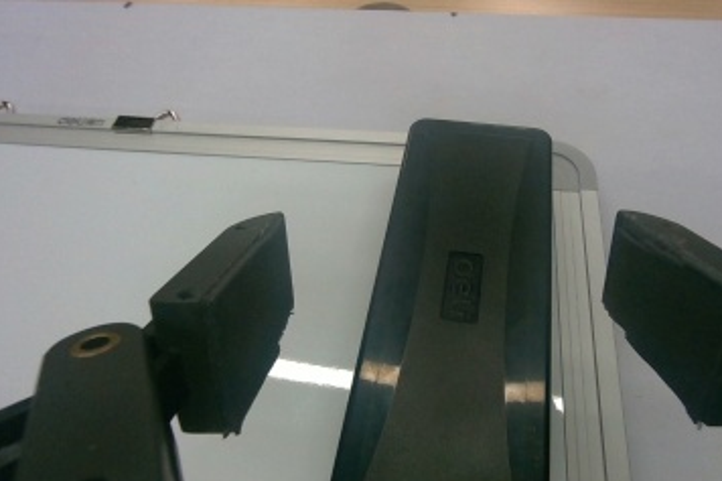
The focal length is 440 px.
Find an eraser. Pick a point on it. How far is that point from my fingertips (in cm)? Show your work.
Where the fingertips would meet: at (451, 269), depth ≈ 11.2 cm
Eraser: at (465, 295), depth ≈ 12.4 cm
Forward = object depth − fingertip depth = 12.4 − 11.2 = 1.2 cm
Right of the fingertips ≈ 0.5 cm
Down from the fingertips ≈ 0.8 cm
Total distance = √(forward² + right² + down²) = √(1.2² + 0.5² + 0.8²) = 1.5 cm
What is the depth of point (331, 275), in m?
0.16
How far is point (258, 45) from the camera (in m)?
0.25
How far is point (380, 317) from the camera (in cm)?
12.1
